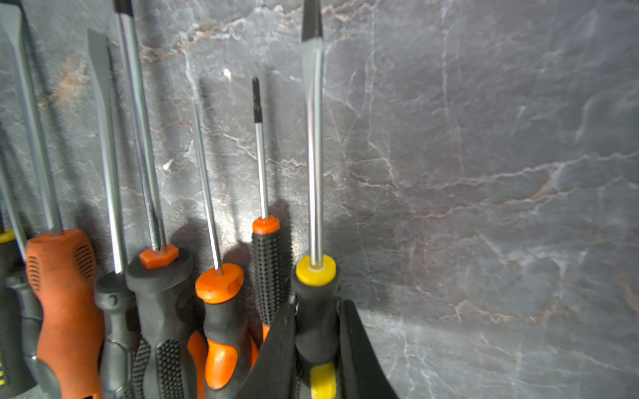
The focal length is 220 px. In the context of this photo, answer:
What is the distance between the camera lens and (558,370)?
3.63 inches

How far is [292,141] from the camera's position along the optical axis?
3.47 inches

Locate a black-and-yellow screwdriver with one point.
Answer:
[314,308]

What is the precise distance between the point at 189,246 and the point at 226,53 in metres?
0.083

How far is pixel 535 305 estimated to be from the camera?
0.285ft

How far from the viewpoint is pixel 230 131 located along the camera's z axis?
0.301ft

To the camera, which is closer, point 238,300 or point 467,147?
point 467,147

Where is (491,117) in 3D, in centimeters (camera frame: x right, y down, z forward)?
(5.8, -2.3, 7.4)

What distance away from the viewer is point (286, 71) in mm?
82

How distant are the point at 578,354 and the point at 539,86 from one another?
0.100 meters

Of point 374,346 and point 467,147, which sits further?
point 374,346

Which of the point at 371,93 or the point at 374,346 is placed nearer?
the point at 371,93

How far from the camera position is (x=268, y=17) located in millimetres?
79

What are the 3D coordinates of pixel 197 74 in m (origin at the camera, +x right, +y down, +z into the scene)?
(-0.047, -0.044, 0.088)

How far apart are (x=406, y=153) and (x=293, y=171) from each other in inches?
1.72

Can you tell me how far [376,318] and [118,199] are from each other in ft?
0.428

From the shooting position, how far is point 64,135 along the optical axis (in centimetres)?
10.8

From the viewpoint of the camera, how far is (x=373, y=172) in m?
0.085
